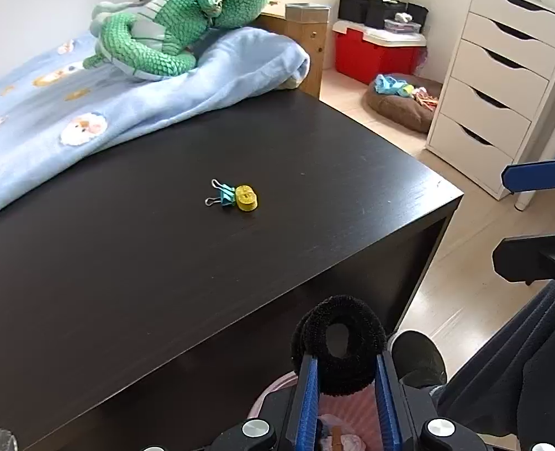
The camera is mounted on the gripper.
Please report the distance between the lens and the spot at pixel x=522, y=228. (Unit: millimetres) Return JSON.
Answer:
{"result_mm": 890}
What's the 3D distance the spot at pixel x=342, y=106 to the spot at pixel x=476, y=211 in millimetres? Return JSON.
Answer:
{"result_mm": 765}
Let me know the depth of the spot at pixel x=342, y=106. (Unit: millimetres) Return JSON.
Answer:
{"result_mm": 1432}
Which lies at the greater depth: the spot at pixel x=105, y=221 or the spot at pixel x=476, y=211? Return JSON.
Answer:
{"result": "spot at pixel x=476, y=211"}
Depth-wise, which is further back, the spot at pixel x=83, y=251 or the spot at pixel x=411, y=138? Return JSON.
Answer:
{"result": "spot at pixel x=411, y=138"}
The spot at pixel x=83, y=251 from the spot at pixel x=522, y=228, distance in millimetres? Return JSON.
Answer:
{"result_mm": 1138}
distance camera the spot at pixel x=181, y=156
(Unit: millimetres) Return JSON.
Answer:
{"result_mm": 453}
